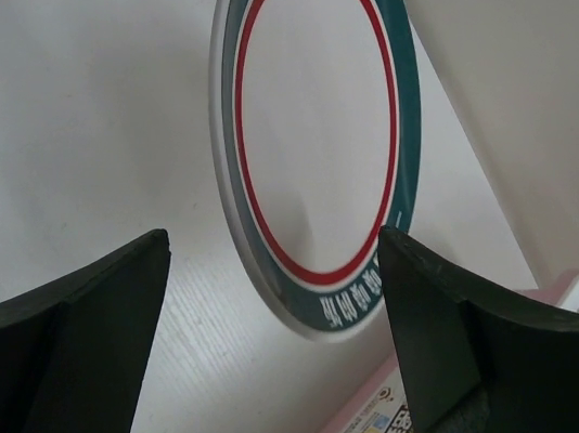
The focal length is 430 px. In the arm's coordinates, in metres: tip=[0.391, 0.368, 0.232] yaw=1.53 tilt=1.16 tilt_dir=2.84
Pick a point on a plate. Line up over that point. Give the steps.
Plate: at (316, 107)
Where the gripper would land: (273, 237)
Gap right in the picture ≈ 0.018 m
Gap up in the picture ≈ 0.051 m
Picture right, in the arm's axes = (cos(yaw), sin(yaw)) = (cos(1.53), sin(1.53)) = (0.041, 0.999)
Picture up, in the arm's axes = (-sin(yaw), cos(yaw)) = (-0.999, 0.041)
Move = gap right · picture right + gap up · picture up = 0.018 · (0.041, 0.999) + 0.051 · (-0.999, 0.041) = (-0.050, 0.020) m
Goal = tip + move = (0.391, 0.368) + (-0.050, 0.020) = (0.341, 0.388) m
Distance to move = √((-0.050)² + 0.020²) = 0.054 m
Lined up before moving (within 0.02 m)? 0.054 ≥ 0.02, so no
